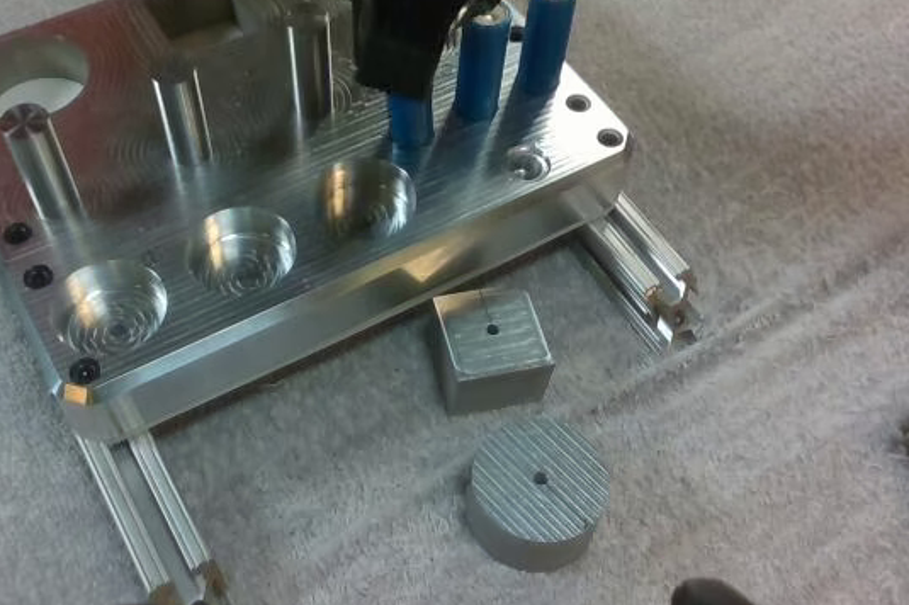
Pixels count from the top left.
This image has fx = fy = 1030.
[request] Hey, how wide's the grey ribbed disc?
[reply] about 4.7 centimeters
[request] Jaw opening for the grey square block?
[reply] about 4.2 centimeters
